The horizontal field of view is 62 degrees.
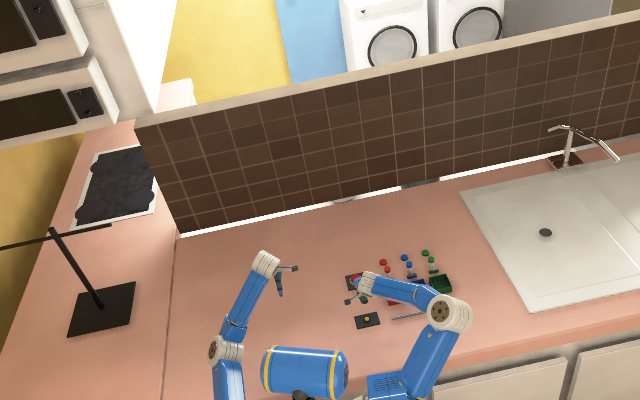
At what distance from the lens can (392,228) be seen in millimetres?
2349

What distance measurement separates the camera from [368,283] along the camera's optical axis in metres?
1.67

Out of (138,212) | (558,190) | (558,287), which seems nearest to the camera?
(558,287)

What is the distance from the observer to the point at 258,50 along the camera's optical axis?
211.88 inches

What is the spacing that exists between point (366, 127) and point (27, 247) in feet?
6.75

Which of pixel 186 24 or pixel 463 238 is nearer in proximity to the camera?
pixel 463 238

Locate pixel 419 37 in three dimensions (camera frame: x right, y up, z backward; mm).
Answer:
(907, 1481, -4811)

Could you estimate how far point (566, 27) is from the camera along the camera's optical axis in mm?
2266

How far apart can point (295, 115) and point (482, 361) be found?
121.1 centimetres

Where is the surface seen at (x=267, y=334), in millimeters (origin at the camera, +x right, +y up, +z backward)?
(-200, -512, -2010)

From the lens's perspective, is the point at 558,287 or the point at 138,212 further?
the point at 138,212

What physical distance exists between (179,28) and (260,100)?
3385 millimetres

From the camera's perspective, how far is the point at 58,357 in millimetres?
2082

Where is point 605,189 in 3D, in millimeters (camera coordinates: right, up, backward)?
(1252, 46, -2314)

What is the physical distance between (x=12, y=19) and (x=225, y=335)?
1357 mm

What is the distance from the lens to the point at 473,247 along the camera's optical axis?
2.19 m

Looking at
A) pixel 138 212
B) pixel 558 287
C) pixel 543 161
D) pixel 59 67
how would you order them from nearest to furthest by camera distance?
pixel 558 287
pixel 59 67
pixel 543 161
pixel 138 212

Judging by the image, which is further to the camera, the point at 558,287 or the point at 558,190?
the point at 558,190

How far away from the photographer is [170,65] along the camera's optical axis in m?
5.34

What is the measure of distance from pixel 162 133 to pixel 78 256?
818mm

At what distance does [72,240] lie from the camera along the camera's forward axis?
264.2cm

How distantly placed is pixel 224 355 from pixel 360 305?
61.0cm

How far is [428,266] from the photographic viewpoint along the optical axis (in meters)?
2.15
